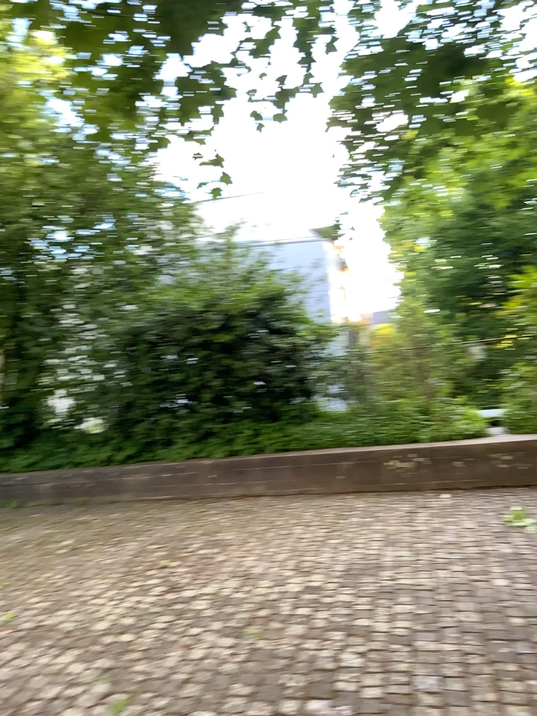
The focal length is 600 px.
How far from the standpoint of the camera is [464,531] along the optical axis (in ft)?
13.4

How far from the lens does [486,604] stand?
115 inches

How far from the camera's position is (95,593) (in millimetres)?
3459

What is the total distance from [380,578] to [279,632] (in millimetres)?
789

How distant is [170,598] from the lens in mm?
3299

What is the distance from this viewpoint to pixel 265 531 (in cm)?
453

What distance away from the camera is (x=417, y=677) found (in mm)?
2361

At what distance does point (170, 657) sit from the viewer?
8.71 feet

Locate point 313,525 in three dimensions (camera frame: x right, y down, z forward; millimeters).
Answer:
(353, 1349, 4586)

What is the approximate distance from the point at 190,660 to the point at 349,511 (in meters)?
2.55

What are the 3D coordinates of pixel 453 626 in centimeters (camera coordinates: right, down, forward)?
(85, 127, 274)

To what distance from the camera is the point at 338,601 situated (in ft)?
10.2

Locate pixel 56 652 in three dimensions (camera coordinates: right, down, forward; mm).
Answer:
(-985, 1405, 2783)

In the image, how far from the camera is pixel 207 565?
3.83 meters
